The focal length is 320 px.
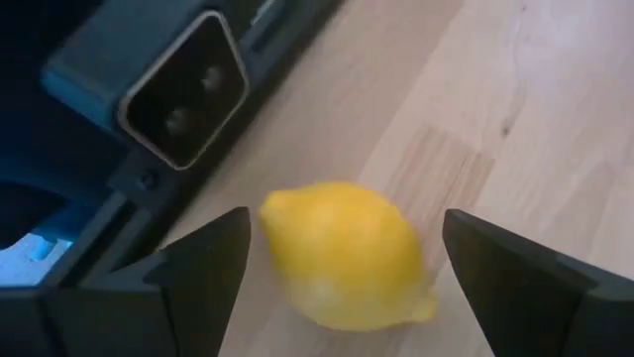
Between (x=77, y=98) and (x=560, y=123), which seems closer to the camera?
(x=77, y=98)

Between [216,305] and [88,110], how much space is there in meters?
0.059

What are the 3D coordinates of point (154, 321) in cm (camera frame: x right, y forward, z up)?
(-2.8, 5.6, -2.5)

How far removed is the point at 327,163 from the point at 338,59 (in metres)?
0.051

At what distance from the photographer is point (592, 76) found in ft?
0.480

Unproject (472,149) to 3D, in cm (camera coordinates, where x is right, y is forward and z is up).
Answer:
(6.5, 13.6, 1.2)

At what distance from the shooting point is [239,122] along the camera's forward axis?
13.3cm

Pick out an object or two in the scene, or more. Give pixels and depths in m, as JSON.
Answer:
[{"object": "black frame rail", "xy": [265, 71], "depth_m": 0.137}, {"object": "yellow lemon", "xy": [347, 252], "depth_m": 0.088}]

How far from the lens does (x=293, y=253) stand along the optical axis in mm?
91

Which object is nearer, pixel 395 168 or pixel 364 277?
pixel 364 277

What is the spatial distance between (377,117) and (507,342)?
3.65 inches

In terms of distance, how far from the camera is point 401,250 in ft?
0.304

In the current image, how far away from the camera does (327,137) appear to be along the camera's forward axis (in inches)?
5.36

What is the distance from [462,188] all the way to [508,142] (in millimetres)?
31

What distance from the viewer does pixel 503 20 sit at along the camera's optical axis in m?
0.154

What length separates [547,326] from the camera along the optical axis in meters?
0.067

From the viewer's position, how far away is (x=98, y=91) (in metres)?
0.078
